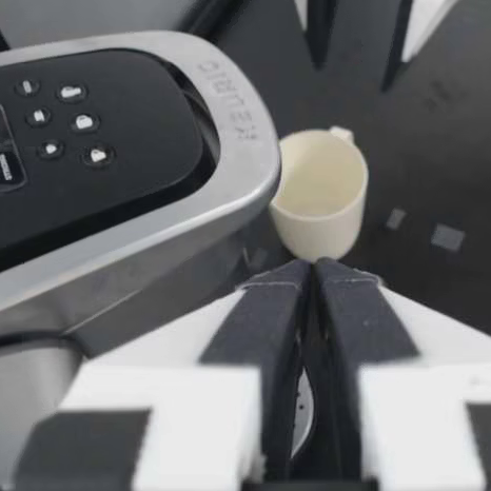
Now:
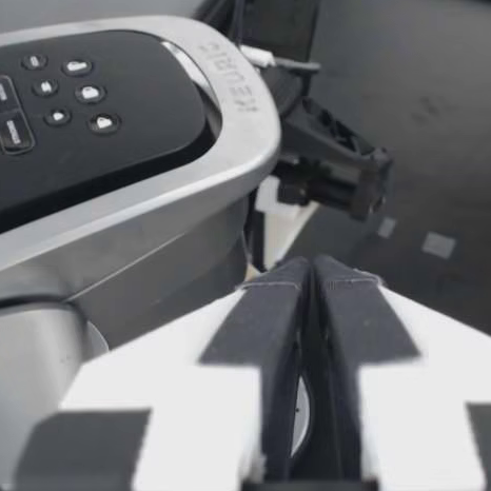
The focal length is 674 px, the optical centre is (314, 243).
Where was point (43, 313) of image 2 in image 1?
[39, 352]
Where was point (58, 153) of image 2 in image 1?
[51, 189]
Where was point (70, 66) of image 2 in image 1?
[64, 93]
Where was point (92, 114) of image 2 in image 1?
[86, 146]
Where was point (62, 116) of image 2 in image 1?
[55, 148]
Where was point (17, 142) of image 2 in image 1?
[8, 178]
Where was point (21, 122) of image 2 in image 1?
[13, 156]
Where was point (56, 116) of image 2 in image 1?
[49, 148]
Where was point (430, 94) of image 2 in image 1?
[442, 79]
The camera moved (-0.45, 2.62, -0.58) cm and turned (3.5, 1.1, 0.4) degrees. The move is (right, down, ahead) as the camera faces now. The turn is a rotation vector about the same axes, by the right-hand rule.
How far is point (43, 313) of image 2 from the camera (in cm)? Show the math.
In image 1: (39, 352)
Lens distortion: small
Without the rotation = (39, 352) rotated by (-3.5, -1.1, -0.4) degrees = (21, 398)
Parallax in y = 398 - 313 = 85 px
Pixels from centre = 398 - 243 = 155 px
Depth = (focal length * move down - pixels from centre * move ahead) / parallax = (674 * 2.62 - 155 * (-0.58)) / 85 = (1765.88 - (-89.9)) / 85 = 1855.78 / 85 = 21.8 cm
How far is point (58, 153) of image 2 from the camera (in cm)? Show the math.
In image 1: (51, 189)
Lens distortion: small
Without the rotation = (51, 189) rotated by (-3.5, -1.1, -0.4) degrees = (37, 232)
Parallax in y = 232 - 153 = 79 px
Pixels from centre = 232 - 243 = -11 px
Depth = (focal length * move down - pixels from centre * move ahead) / parallax = (674 * 2.62 - (-11) * (-0.58)) / 79 = (1765.88 - 6.38) / 79 = 1759.5 / 79 = 22.3 cm
